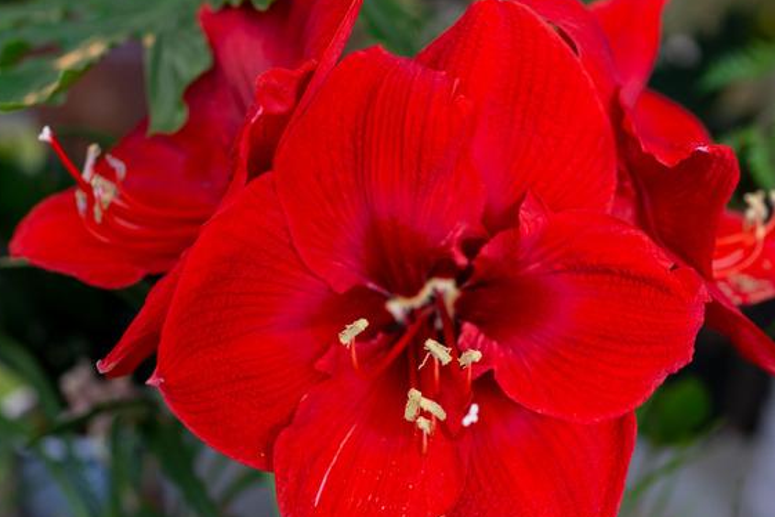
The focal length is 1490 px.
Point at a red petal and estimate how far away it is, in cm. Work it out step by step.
Location: (246, 331)
Opposite edges: (230, 455), (268, 181)
Size in the image = √((268 - 230)² + (455 - 181)²) = 277 px
Real size ≈ 8.1 cm
Depth = focal length · real size / size in the image = 1490 · 8.1 / 277 = 43.6 cm
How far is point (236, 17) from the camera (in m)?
0.51
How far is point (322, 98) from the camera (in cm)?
42.5
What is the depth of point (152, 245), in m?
0.48
